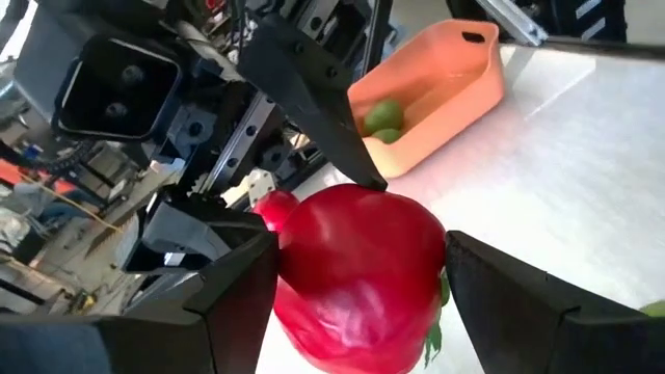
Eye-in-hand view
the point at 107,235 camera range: 154 inches
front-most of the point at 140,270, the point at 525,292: the point at 525,292
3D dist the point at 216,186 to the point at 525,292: 6 inches
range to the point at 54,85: 5 inches
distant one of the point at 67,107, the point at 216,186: the point at 216,186
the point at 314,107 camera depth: 5 inches
